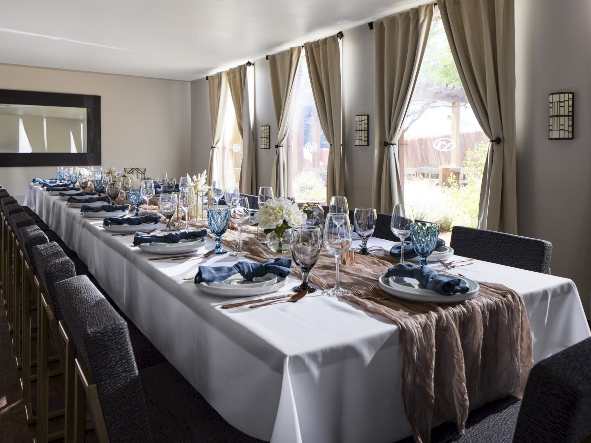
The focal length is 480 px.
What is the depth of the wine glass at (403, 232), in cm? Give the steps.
Edges: (409, 204), (400, 262)
True size ≈ 21.4 cm
Size in the image = sqrt((409 - 400)^2 + (262 - 204)^2) = 59 px
Distance from the camera = focal length * true size / size in the image = 480 * 21.4 / 59 = 174.1 cm
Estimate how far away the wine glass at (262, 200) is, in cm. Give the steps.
Edges: (268, 186), (259, 242)
True size ≈ 29.8 cm
Size in the image = sqrt((268 - 259)^2 + (242 - 186)^2) = 57 px
Distance from the camera = focal length * true size / size in the image = 480 * 29.8 / 57 = 250.9 cm
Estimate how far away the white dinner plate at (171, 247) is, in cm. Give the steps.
Edges: (138, 246), (206, 240)
True size ≈ 27.5 cm
Size in the image = sqrt((206 - 138)^2 + (246 - 240)^2) = 68 px
Distance from the camera = focal length * true size / size in the image = 480 * 27.5 / 68 = 194.1 cm
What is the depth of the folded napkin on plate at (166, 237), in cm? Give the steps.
Edges: (133, 239), (207, 234)
True size ≈ 31.7 cm
Size in the image = sqrt((207 - 133)^2 + (239 - 234)^2) = 74 px
Distance from the camera = focal length * true size / size in the image = 480 * 31.7 / 74 = 205.6 cm
